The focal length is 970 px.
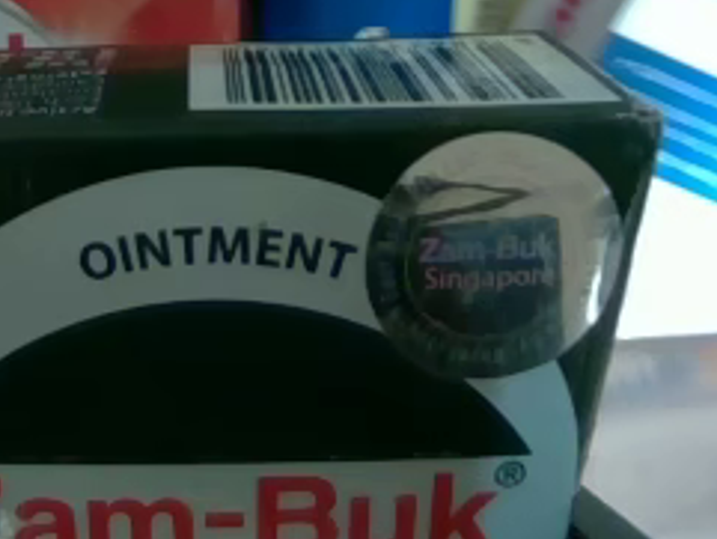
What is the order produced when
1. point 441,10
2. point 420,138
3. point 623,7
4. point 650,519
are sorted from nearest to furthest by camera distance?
1. point 420,138
2. point 623,7
3. point 441,10
4. point 650,519

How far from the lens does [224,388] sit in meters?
0.071

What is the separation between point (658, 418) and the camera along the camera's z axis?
0.674 feet

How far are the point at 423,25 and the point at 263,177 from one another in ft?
0.294

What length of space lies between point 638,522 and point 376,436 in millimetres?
157

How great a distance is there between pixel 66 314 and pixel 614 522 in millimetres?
50

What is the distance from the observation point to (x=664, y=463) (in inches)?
8.29

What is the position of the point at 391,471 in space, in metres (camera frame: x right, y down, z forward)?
(0.002, 0.015, 0.076)

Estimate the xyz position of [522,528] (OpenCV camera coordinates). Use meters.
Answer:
(0.012, 0.020, 0.081)

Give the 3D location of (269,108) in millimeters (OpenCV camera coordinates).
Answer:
(-6, -11, 66)

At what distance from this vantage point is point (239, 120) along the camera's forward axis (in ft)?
0.210

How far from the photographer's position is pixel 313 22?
14.4 centimetres

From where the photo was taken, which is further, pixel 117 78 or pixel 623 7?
pixel 623 7

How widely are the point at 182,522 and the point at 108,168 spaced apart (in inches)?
1.15

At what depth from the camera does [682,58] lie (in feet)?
0.413

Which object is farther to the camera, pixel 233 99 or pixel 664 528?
pixel 664 528

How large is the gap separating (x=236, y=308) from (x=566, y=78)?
0.097ft

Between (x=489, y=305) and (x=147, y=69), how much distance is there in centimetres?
3.1

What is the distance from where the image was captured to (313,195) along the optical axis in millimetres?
66

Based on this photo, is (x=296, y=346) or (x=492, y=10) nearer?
(x=296, y=346)

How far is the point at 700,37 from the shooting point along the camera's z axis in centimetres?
12.5

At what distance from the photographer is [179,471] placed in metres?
0.073

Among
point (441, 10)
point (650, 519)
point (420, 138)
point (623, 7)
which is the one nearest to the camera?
point (420, 138)
